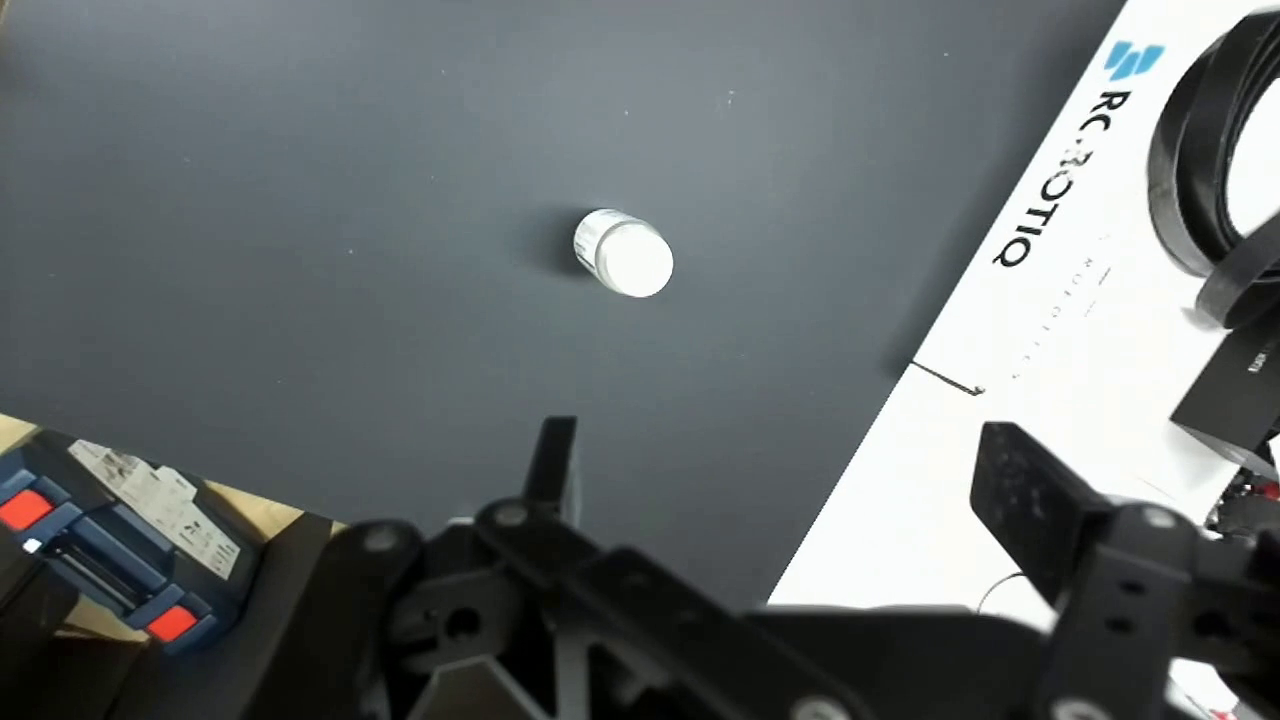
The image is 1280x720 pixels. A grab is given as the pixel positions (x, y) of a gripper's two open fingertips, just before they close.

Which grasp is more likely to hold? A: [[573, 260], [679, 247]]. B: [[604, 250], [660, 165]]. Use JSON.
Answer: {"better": "A", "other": "finger_hits_object"}

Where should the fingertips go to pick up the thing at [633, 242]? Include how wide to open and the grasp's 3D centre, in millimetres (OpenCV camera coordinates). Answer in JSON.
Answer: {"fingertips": [[600, 297], [652, 212]], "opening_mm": 67, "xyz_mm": [-12, -73, 494]}

